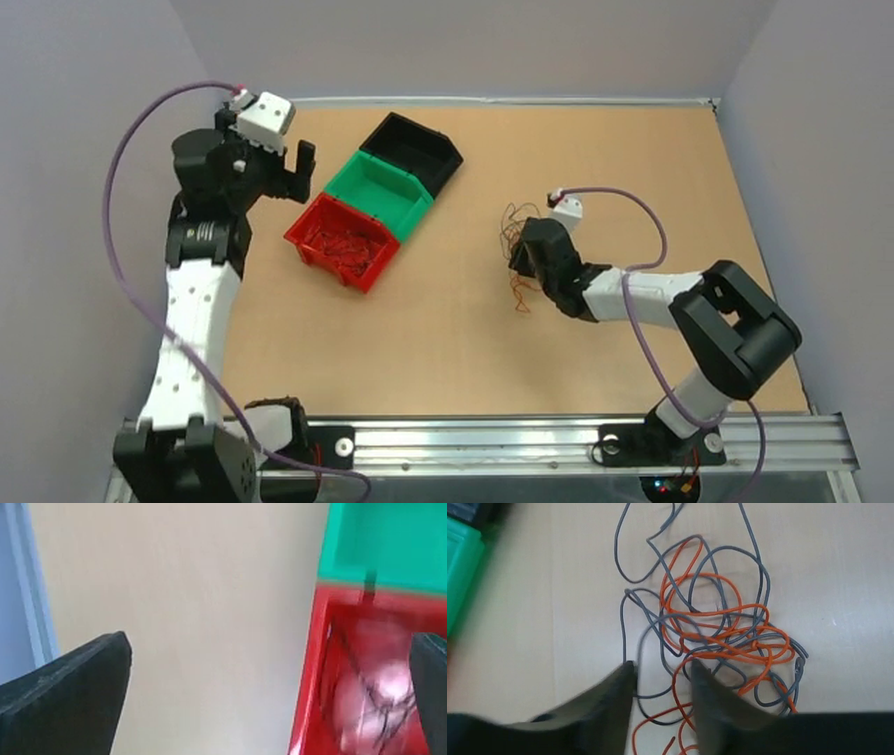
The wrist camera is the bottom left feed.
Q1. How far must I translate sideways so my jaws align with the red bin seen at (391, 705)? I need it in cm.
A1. right: 8.3 cm

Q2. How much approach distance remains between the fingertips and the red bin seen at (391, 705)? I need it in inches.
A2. about 3.7 in

